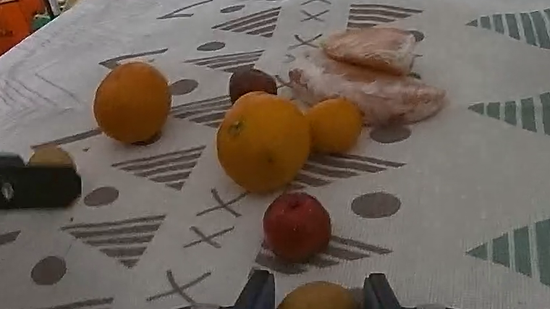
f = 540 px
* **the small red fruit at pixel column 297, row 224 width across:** 2.4 centimeters
